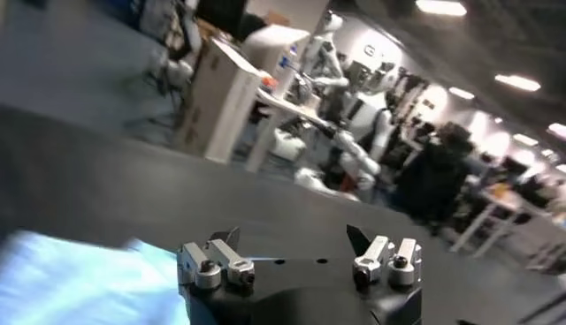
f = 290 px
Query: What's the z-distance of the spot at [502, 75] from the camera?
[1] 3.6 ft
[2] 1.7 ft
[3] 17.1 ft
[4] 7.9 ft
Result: 3
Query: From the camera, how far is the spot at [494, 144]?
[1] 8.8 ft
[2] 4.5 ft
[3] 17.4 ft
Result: 3
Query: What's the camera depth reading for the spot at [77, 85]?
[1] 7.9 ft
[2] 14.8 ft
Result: 1
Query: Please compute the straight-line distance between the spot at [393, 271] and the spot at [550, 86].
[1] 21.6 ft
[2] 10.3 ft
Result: 1
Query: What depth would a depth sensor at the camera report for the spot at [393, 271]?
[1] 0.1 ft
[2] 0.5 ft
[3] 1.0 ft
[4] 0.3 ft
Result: 2
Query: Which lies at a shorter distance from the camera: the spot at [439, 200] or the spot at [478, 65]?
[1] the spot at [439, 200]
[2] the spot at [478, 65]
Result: 1
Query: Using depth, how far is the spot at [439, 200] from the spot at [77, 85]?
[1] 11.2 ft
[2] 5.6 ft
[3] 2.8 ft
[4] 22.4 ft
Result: 1
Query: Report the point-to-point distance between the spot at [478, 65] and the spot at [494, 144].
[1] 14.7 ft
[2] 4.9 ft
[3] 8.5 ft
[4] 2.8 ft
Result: 2
